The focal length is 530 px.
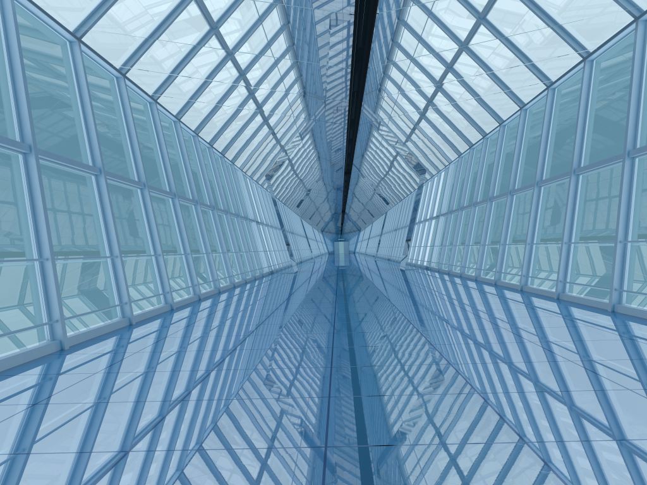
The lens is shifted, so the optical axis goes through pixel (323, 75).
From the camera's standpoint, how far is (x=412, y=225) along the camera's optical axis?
24.6 m

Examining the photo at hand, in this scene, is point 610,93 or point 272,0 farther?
point 610,93

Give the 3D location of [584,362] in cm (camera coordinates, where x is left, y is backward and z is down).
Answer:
(-217, -443, 238)

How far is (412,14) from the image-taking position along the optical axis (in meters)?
6.52

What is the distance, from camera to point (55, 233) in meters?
30.9

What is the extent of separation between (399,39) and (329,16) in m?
1.27

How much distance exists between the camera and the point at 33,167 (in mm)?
6431

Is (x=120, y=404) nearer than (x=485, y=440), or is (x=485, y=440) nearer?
(x=485, y=440)

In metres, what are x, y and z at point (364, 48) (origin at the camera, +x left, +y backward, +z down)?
(-0.60, -7.74, -0.39)

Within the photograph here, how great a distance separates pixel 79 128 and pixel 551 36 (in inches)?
1271

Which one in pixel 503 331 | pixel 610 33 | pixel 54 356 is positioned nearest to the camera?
pixel 54 356

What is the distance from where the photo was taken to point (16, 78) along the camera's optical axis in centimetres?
679

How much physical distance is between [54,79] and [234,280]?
28802mm

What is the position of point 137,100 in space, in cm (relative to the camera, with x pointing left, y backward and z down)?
(1187, -3412, 158)

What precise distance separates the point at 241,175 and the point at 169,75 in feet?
48.0

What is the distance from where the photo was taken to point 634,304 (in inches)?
1133

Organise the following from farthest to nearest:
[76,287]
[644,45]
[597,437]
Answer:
[76,287], [644,45], [597,437]

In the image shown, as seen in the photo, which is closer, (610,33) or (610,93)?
(610,33)

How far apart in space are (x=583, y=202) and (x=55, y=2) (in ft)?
96.3

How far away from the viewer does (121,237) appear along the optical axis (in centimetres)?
2710

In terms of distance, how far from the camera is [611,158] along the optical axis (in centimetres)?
877

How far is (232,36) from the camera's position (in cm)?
765

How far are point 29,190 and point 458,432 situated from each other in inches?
215
